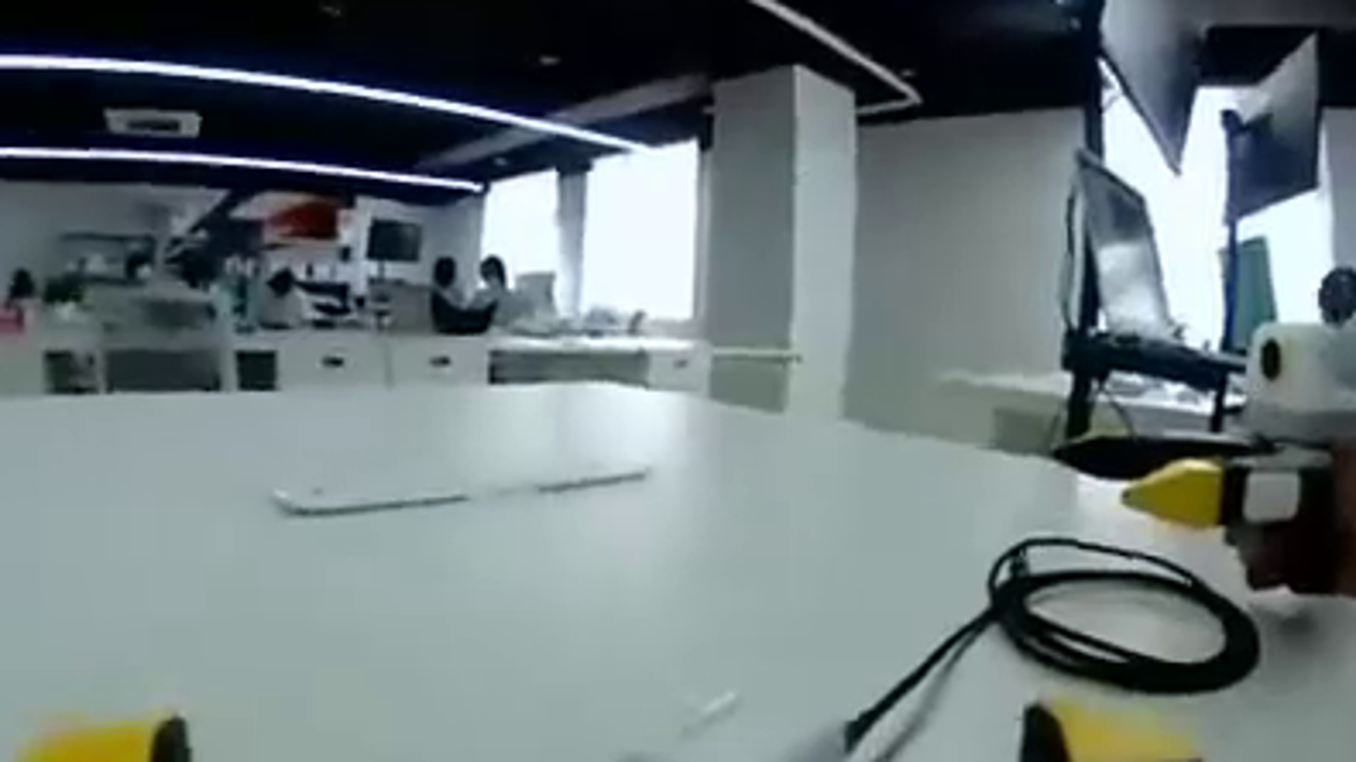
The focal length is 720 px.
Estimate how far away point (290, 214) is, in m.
5.548
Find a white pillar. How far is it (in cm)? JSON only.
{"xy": [784, 125], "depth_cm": 429.5}
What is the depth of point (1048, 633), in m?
0.255
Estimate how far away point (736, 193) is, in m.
4.622
